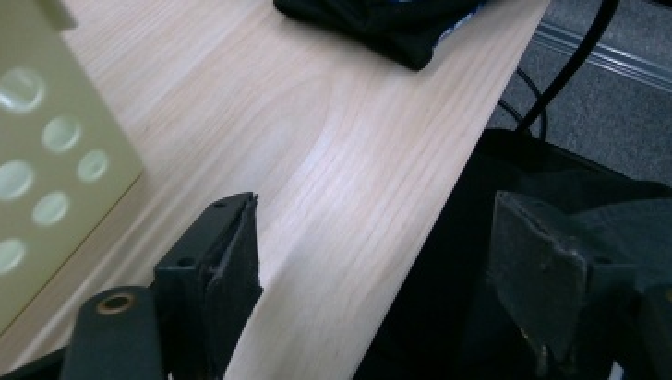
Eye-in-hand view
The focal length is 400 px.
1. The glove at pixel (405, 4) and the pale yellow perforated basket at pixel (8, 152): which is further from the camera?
The glove.
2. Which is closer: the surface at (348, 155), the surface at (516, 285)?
The surface at (516, 285).
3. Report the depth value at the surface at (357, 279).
120 mm.
